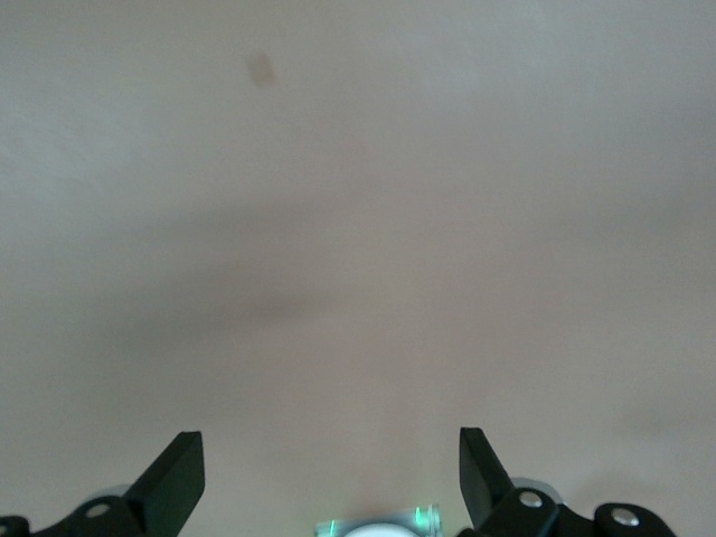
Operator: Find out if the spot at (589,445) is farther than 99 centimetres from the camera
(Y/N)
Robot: N.
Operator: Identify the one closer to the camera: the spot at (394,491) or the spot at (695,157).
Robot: spot at (695,157)
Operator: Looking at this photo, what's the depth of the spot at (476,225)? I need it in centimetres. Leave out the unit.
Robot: 51.1
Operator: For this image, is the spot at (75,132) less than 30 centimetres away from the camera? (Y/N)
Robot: N.
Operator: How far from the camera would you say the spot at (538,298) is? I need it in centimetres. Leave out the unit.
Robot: 54.6
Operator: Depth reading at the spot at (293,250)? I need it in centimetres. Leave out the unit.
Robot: 51.6
